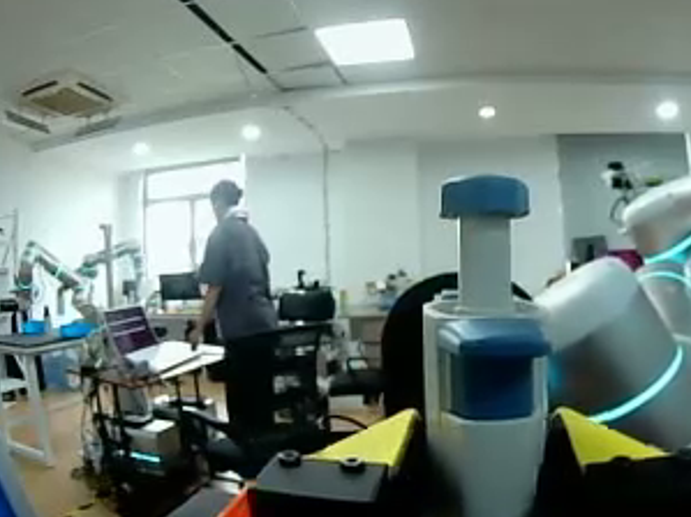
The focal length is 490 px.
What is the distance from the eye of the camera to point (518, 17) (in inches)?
105.34

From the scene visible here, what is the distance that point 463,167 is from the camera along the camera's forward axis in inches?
205.07

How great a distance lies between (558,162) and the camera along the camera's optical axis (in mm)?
5032

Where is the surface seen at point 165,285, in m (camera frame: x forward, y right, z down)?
(5.866, -2.284, 0.343)

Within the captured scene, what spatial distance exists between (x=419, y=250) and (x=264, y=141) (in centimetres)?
206.0

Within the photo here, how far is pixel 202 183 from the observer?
6.04 m

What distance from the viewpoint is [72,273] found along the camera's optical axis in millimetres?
2516

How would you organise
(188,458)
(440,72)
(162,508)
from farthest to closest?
(440,72) → (188,458) → (162,508)

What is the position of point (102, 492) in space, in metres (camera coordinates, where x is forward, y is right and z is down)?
(2.227, -1.408, 1.240)

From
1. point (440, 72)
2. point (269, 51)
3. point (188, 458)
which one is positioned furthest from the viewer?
point (440, 72)

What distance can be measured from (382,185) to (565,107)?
2.13 m

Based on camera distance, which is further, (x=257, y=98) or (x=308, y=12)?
(x=257, y=98)

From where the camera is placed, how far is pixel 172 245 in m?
6.05

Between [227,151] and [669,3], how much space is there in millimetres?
4625

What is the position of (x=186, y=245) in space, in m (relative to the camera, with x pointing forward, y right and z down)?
(5.969, -2.029, -0.135)

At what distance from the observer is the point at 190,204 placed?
5998 millimetres

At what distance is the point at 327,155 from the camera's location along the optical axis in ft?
18.07

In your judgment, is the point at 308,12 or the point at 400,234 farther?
the point at 400,234

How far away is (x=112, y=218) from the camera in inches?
231.20

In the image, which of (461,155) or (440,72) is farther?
(461,155)

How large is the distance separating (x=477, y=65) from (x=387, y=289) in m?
2.00

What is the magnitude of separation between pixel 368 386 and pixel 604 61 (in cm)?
297.4

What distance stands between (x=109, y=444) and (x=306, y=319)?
127.8 cm
